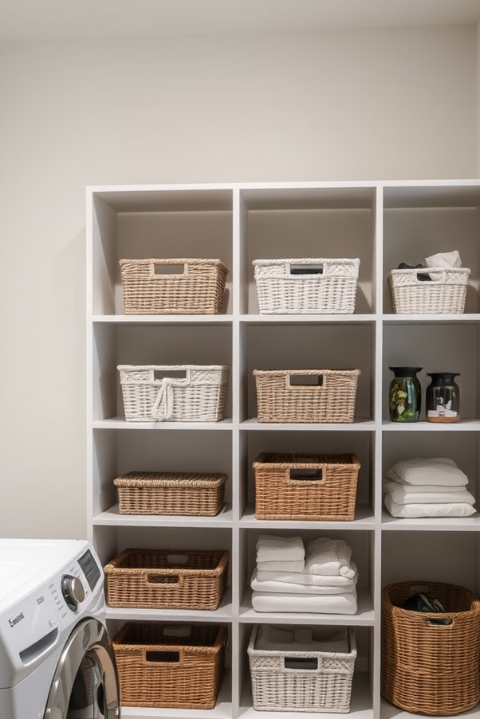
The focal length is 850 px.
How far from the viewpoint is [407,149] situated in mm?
3436

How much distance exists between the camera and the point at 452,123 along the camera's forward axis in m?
3.42

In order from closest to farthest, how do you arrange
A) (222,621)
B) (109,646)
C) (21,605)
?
(21,605), (109,646), (222,621)

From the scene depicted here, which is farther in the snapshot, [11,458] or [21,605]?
[11,458]

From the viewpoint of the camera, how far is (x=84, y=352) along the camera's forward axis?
355cm

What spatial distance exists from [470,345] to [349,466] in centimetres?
76

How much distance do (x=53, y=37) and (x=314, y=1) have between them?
1.08 m

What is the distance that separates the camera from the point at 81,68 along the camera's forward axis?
3.57 m

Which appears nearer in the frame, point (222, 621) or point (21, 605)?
point (21, 605)

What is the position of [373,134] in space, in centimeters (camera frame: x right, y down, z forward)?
(53, -89, 345)

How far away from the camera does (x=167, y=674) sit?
3120 mm

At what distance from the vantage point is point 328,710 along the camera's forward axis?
3065 mm

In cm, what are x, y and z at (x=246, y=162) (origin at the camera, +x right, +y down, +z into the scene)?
(3, -79, 350)

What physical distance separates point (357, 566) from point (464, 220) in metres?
1.46

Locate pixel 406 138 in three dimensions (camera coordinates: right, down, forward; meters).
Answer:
(0.66, -0.87, 3.44)

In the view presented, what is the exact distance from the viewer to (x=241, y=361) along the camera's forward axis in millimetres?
3203

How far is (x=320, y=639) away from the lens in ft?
11.0

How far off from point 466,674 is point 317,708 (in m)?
0.56

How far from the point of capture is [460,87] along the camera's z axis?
342cm

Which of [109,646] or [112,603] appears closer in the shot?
[109,646]

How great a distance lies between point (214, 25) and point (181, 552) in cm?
210

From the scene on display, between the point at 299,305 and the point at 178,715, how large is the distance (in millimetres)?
1570

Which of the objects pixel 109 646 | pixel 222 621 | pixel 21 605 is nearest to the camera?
pixel 21 605
